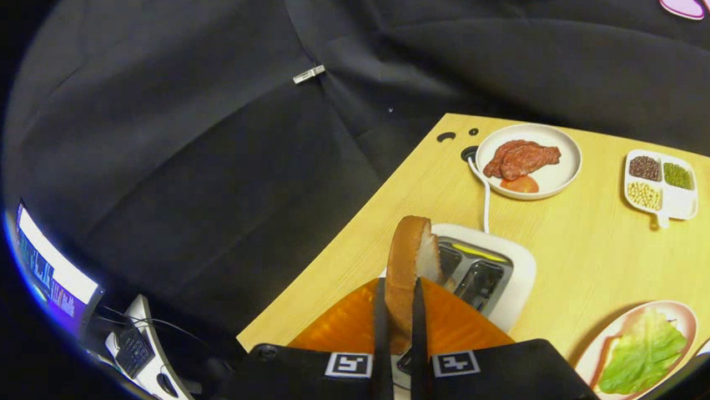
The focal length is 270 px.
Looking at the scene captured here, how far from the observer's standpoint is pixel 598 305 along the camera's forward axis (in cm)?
21.7

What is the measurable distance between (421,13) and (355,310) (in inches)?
26.81

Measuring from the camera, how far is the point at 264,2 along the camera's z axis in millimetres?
574

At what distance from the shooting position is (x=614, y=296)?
0.686 feet

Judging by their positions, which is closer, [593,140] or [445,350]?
[445,350]

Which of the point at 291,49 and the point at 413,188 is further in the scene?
the point at 291,49

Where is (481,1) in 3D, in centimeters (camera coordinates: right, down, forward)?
(23.8, -46.1, 36.7)

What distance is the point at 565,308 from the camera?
24.3 centimetres

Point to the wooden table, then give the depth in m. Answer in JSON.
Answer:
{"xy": [588, 251], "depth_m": 0.275}

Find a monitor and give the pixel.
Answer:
[52,273]

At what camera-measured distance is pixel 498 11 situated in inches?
14.34

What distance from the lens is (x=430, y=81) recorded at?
65.5 cm

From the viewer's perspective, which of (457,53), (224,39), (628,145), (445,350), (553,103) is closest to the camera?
(445,350)

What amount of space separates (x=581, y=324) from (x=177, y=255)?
929mm

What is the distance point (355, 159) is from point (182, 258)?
2.291 feet

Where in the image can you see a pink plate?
(684, 315)

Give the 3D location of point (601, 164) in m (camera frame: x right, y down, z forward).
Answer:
(0.452, -0.061, 0.352)

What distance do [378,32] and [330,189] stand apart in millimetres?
595

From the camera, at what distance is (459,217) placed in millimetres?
436

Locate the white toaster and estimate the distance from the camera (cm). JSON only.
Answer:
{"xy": [509, 278], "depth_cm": 17.6}

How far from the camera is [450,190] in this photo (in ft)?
1.606
